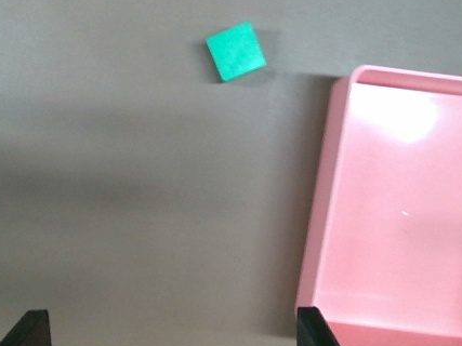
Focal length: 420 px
Width across the green cube near (234, 47), please.
Approx. 4.8 cm.
Any idea how far the pink bin near (423, 274) is from the green cube near (234, 47)?
Approx. 36.3 cm.
